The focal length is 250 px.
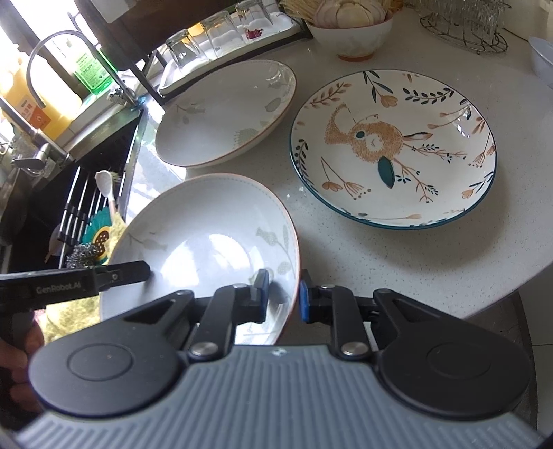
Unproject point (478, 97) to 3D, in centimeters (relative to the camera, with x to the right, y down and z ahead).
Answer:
(23.6, -13.7, 21.3)

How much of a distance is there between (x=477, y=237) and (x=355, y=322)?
0.162 meters

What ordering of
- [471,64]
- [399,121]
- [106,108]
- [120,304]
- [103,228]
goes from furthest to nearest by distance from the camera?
[106,108]
[103,228]
[471,64]
[399,121]
[120,304]

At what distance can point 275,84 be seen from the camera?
290mm

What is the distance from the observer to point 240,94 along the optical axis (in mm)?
316

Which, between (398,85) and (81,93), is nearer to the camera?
(398,85)

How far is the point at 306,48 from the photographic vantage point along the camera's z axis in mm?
346

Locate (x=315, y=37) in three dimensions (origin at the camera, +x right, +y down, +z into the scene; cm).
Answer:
(4.5, -22.9, 27.5)

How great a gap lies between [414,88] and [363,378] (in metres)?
0.270

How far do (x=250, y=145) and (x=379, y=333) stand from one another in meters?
0.197

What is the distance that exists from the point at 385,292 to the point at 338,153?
16.1 cm

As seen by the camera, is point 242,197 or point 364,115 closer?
point 242,197

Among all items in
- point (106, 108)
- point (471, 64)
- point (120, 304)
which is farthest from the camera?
point (106, 108)

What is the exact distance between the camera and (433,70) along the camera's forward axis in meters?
0.252

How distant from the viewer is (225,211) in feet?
0.626

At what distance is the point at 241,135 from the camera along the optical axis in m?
0.277

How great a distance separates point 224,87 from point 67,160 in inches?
20.17

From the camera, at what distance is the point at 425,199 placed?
0.584ft

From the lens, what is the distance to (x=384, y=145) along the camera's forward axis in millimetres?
212

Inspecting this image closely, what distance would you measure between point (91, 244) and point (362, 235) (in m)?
0.448

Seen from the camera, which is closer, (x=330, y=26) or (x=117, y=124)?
(x=330, y=26)

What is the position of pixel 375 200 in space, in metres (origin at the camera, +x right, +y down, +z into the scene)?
(0.074, -0.010, 0.191)

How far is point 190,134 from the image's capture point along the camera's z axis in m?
0.311
